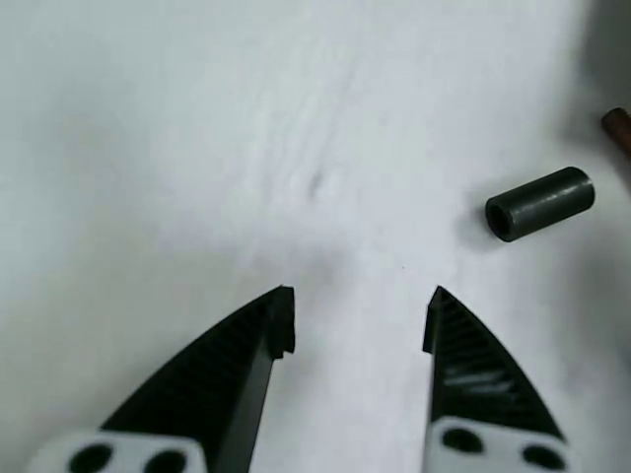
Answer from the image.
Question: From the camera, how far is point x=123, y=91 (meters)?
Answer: 0.198 m.

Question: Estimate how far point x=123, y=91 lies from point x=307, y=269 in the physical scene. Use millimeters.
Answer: 115 mm.

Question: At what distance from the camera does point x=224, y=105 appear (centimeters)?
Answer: 19.6 cm.

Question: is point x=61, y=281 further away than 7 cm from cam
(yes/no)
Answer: Yes.

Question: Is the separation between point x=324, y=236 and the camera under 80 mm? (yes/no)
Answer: No.

